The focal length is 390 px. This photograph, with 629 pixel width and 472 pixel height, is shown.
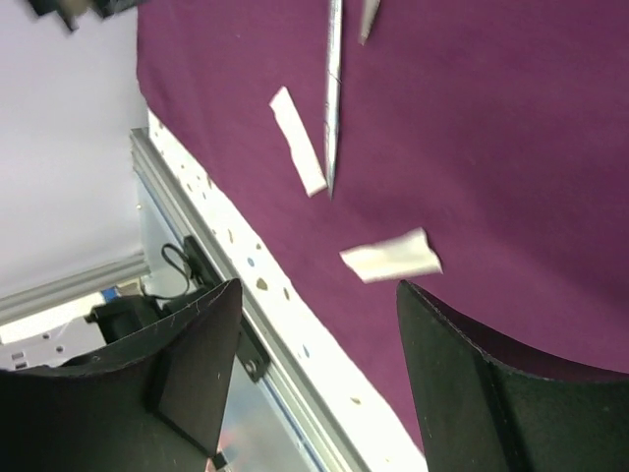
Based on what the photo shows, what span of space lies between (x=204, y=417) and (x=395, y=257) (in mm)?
142

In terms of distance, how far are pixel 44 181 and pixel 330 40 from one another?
512 millimetres

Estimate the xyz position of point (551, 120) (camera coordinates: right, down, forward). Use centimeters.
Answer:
(8.3, -4.4, 13.9)

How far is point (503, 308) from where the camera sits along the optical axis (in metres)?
0.180

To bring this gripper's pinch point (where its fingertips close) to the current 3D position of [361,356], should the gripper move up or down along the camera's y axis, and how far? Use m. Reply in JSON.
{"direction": "down", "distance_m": 0.066}

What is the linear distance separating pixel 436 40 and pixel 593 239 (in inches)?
3.99

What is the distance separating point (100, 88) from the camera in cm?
48.3

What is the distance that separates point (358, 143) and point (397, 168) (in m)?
0.031

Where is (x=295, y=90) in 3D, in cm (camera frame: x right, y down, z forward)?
(-1.7, -9.6, 24.6)

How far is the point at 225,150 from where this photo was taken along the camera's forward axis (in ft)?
1.140

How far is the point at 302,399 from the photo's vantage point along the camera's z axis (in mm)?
397

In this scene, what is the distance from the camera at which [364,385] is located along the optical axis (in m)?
0.300

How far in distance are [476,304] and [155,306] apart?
1.173ft

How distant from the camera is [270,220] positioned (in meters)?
0.324

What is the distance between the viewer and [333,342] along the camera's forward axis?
31.6 cm

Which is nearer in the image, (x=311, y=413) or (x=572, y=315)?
(x=572, y=315)

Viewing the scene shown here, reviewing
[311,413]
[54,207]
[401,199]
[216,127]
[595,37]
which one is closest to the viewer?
[595,37]

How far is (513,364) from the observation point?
0.071 m

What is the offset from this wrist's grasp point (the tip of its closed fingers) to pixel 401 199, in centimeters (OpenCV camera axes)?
(4.4, -4.1, 5.7)

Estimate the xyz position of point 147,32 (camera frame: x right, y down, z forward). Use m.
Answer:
(-0.181, -0.217, 0.396)

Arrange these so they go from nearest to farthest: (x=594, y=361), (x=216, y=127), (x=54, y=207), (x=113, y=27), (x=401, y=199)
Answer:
(x=594, y=361) < (x=401, y=199) < (x=216, y=127) < (x=113, y=27) < (x=54, y=207)

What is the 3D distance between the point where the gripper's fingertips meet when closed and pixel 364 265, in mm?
98

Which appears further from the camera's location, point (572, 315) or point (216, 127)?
point (216, 127)

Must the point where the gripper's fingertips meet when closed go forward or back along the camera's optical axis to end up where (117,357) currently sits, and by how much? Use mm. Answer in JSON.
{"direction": "back", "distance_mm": 73}

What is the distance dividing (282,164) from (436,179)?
0.435 ft

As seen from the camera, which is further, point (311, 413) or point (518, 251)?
point (311, 413)

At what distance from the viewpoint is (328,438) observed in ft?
1.240
